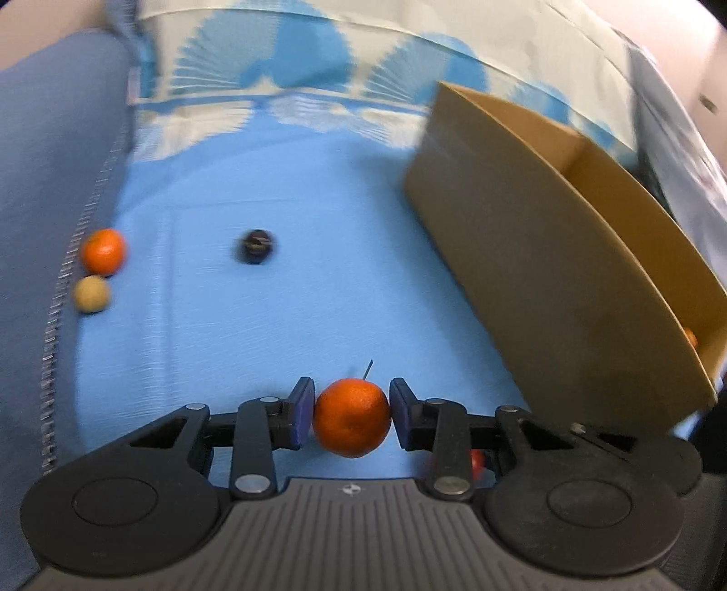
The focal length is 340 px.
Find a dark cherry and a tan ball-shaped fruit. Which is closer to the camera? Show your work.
Dark cherry: pixel (257, 245), depth: about 24.0 cm
Tan ball-shaped fruit: pixel (92, 294), depth: about 18.6 cm
Comparison: 18.6 < 24.0
Answer: tan ball-shaped fruit
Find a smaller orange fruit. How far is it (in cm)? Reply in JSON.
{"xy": [103, 251], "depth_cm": 20.3}
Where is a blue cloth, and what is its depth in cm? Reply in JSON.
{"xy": [282, 327], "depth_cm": 22.4}
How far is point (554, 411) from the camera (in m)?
0.20
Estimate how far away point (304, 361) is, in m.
0.21
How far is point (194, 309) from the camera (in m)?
0.22
